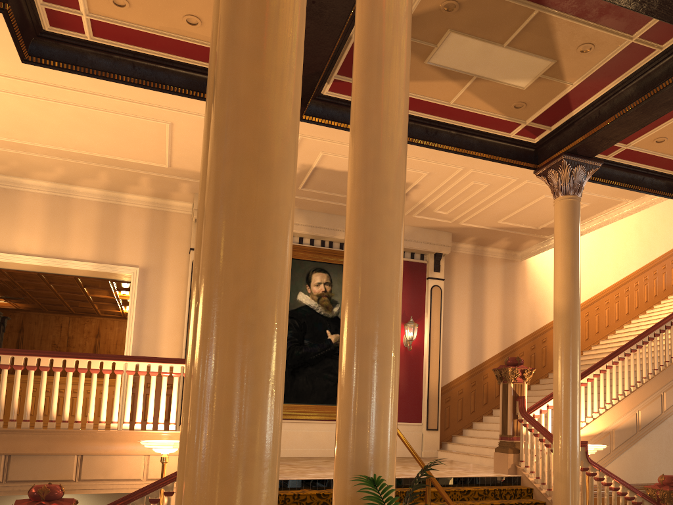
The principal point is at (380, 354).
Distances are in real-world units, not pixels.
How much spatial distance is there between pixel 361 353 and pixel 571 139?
19.0 feet

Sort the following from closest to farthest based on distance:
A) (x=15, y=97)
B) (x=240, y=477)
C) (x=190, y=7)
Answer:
(x=240, y=477), (x=190, y=7), (x=15, y=97)

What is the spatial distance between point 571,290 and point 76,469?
6.50 metres

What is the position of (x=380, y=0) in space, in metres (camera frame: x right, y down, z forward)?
(-0.03, -2.08, 3.37)

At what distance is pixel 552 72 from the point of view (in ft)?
20.9

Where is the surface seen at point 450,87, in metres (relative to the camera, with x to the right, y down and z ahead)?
(0.77, -3.14, 6.72)

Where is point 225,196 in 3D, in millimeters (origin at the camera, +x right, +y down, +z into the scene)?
(-590, -590, 2134)

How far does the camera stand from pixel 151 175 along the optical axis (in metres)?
9.71

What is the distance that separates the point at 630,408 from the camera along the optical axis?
951cm

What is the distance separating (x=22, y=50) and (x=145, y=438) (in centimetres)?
432

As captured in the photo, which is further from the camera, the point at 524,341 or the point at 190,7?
the point at 524,341

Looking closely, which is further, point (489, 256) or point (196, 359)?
point (489, 256)

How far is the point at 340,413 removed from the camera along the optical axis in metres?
3.18

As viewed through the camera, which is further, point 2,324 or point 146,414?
point 2,324

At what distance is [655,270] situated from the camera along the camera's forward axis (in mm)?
15110

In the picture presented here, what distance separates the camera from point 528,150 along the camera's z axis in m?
8.08

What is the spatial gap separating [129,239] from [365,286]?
887 cm

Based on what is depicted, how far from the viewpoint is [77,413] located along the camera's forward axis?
6623mm

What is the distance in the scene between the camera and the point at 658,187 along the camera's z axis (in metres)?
8.95

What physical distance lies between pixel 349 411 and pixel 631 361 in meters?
7.88

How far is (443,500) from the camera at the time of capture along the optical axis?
7583 millimetres

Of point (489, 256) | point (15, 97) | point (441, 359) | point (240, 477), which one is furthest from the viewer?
point (489, 256)

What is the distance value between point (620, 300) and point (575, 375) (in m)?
8.06
